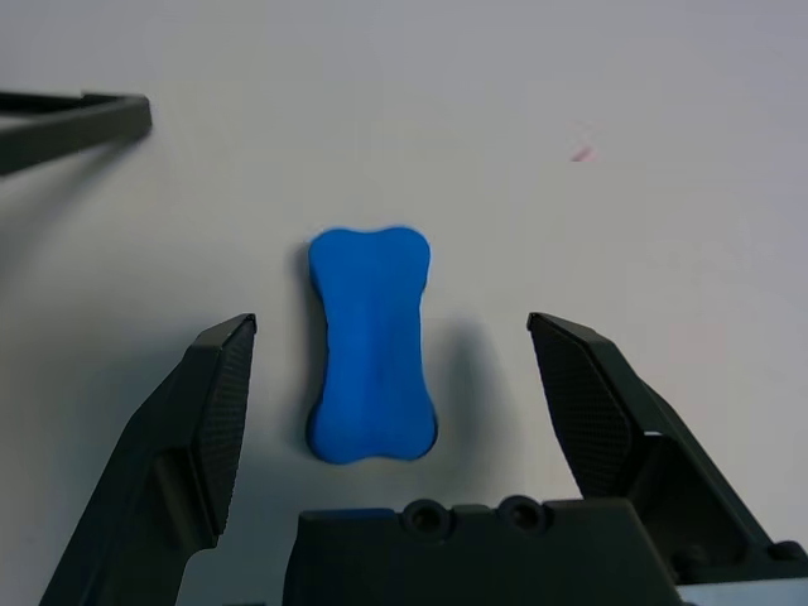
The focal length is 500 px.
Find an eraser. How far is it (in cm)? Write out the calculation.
Position in the image: (373, 345)
Endpoints: (365, 231), (373, 457)
Size in pixels = √((373 - 365)² + (457 - 231)²) = 226 px
Actual size ≈ 7.2 cm
Distance = focal length · actual size / size in pixels = 500 · 7.2 / 226 = 15.9 cm
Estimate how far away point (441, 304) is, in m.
0.173
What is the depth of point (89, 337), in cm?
15.9
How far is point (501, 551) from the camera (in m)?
0.063
